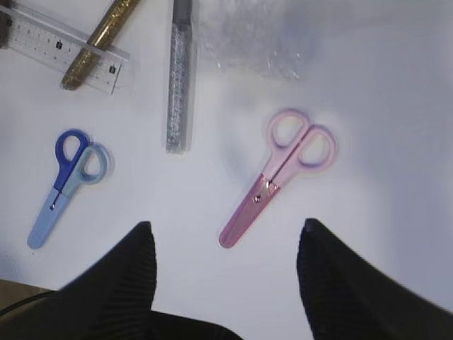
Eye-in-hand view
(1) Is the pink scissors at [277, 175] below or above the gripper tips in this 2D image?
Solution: above
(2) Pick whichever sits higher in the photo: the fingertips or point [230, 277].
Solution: the fingertips
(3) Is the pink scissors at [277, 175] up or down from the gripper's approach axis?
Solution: down
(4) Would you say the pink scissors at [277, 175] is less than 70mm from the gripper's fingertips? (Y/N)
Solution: N
